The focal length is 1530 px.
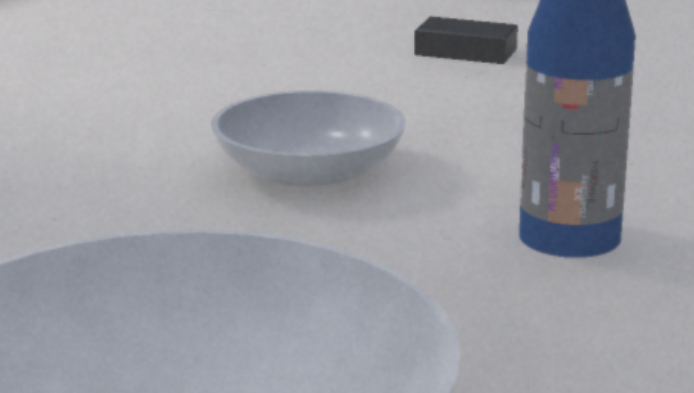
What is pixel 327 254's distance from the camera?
0.520 meters

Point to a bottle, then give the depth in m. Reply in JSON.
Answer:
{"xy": [578, 100], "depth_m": 0.603}

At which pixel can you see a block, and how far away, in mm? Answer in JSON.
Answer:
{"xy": [465, 40], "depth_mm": 876}

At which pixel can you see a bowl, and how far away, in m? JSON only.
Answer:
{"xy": [308, 132], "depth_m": 0.748}

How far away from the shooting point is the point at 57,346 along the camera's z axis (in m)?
0.516

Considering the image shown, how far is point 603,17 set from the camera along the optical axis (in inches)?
23.41

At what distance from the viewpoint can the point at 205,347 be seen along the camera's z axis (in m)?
0.526

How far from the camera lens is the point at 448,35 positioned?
2.881 feet

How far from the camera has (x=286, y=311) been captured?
20.65 inches

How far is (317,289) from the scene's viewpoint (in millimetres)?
521

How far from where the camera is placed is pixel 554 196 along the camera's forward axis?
621 mm
